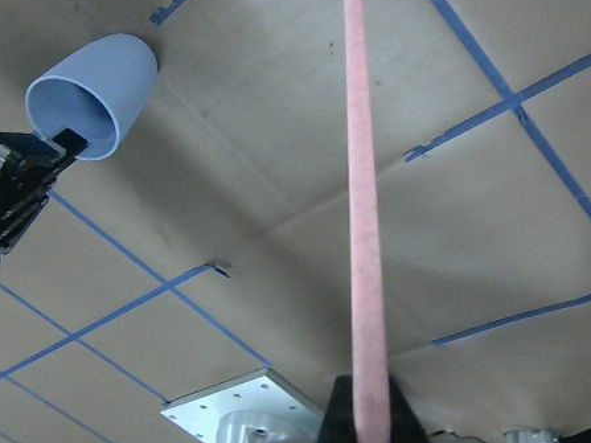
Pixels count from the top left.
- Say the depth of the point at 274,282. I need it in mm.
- About 743 mm from the camera.
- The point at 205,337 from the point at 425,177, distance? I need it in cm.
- Around 42.8 cm, point to point.
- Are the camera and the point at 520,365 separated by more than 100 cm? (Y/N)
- N.
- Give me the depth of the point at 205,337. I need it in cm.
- Roughly 86.4 cm.
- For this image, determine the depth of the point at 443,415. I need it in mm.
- Maybe 860 mm.
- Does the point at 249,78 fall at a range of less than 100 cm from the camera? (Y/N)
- Y.
